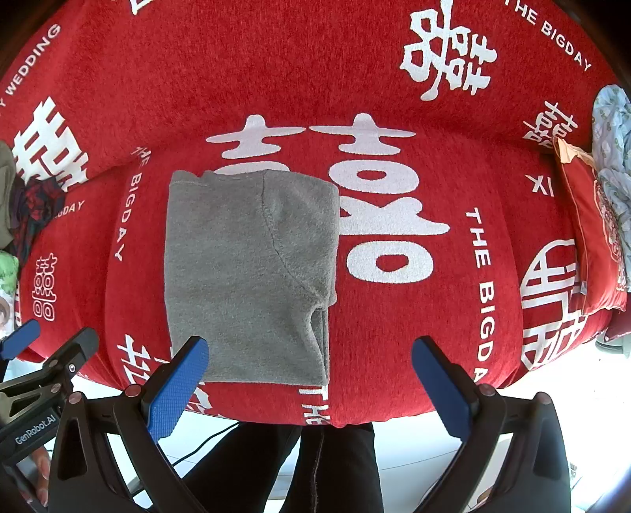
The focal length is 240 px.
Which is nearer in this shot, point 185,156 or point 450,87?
point 450,87

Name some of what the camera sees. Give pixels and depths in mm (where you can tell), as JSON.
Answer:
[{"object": "grey knitted garment", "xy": [245, 272], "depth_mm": 267}, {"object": "red cushion", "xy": [592, 237]}, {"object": "red sofa cover", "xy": [394, 316], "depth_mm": 298}]

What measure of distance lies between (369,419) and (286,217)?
30.9 cm

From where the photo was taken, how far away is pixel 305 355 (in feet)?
0.842

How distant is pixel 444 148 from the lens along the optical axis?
1.126 ft

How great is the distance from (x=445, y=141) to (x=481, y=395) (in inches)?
16.83

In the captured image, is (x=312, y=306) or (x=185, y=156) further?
(x=185, y=156)

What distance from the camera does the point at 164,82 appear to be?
240mm

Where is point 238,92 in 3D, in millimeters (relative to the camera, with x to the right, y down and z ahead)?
(-107, -257, 287)

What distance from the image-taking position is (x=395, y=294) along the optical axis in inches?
11.91

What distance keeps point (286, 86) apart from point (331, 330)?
13.39 inches

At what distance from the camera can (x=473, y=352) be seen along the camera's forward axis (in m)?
0.291

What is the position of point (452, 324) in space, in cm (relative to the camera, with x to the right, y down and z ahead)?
(19.7, 8.0, 29.4)

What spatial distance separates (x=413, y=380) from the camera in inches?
11.38

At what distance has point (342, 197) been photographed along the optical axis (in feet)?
1.059

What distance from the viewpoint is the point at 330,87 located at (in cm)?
28.4

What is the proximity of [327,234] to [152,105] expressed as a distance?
1.172ft
